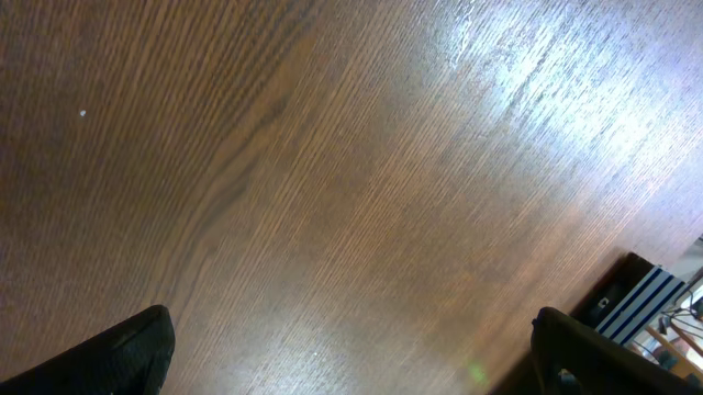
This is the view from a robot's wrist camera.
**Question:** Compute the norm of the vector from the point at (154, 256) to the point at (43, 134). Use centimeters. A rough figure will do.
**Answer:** 8

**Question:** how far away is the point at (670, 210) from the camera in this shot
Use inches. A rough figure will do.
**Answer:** 12

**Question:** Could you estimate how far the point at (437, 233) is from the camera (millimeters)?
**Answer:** 249

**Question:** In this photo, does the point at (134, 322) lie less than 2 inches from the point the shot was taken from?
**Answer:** No.

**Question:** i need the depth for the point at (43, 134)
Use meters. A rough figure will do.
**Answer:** 0.17

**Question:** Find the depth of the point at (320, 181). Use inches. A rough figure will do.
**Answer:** 8

